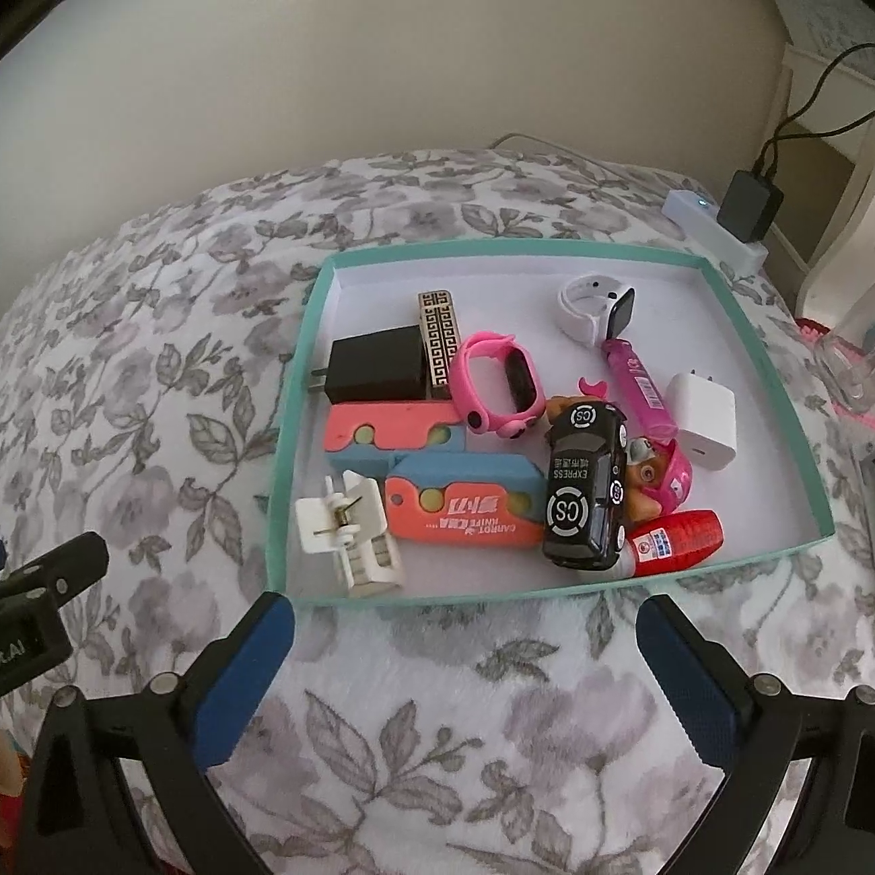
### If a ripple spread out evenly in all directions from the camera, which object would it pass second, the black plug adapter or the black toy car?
the black plug adapter

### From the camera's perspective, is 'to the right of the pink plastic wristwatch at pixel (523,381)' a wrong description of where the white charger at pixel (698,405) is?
no

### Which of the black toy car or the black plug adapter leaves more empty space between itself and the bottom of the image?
the black plug adapter

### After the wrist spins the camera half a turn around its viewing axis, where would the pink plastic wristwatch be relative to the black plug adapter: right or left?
right

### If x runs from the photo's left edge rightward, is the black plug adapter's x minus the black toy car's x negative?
no

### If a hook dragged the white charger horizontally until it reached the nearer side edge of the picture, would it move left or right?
right

